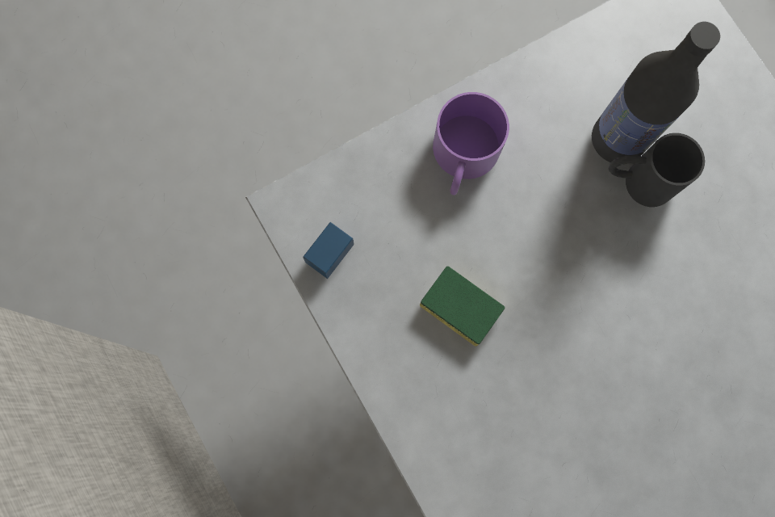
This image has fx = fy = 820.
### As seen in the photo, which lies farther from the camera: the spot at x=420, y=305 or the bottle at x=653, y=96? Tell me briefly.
The spot at x=420, y=305 is the farther one.

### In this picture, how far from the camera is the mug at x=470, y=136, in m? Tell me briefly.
1.114 metres.

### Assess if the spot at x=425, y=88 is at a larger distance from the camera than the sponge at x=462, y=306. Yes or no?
yes

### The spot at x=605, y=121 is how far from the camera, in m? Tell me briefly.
The depth is 1.053 metres.

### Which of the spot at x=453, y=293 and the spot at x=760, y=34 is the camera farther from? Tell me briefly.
That's the spot at x=760, y=34.

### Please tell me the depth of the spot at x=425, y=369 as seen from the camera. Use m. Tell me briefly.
Approximately 1.055 metres.

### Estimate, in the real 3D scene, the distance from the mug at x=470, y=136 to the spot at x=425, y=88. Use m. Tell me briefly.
Roughly 0.794 metres.

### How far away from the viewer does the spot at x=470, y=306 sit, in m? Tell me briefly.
1.040 metres from the camera.

